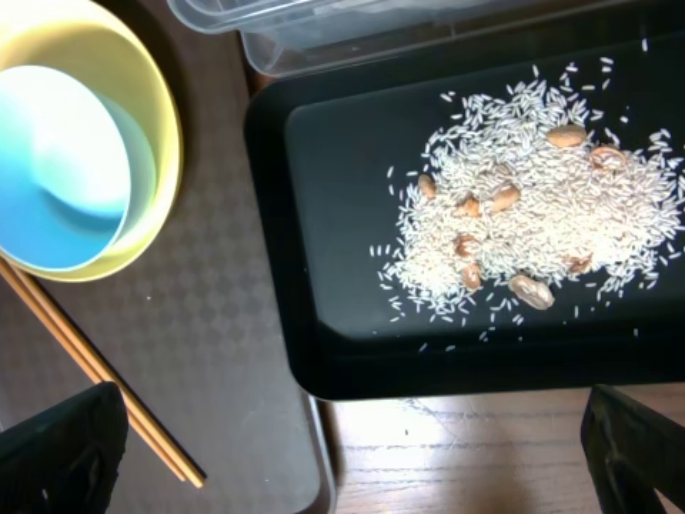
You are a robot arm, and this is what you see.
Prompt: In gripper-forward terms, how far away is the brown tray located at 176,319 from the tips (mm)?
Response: Something like 209 mm.

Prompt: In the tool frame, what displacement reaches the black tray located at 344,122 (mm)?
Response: Move the gripper 4 mm left, 28 mm up and 217 mm forward.

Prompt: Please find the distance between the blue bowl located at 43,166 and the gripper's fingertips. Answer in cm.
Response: About 32.3 cm.

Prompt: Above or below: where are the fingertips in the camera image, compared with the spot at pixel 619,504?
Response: The fingertips appear above the spot at pixel 619,504 in the camera image.

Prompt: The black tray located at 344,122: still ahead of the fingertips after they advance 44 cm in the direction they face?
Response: nope

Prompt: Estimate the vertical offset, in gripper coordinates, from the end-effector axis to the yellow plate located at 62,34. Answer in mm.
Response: Move the gripper 77 mm up.

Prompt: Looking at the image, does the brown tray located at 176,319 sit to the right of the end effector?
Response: nope

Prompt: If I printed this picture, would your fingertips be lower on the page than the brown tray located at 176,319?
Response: Yep.

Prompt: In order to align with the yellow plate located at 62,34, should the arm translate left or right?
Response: The answer is left.

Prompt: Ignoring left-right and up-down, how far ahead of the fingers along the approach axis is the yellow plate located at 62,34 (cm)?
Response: 25.8 cm from the fingertips.

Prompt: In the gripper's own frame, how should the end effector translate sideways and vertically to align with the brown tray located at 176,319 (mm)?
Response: The alignment correction needed for the brown tray located at 176,319 in the end effector's frame is 124 mm left and 108 mm down.

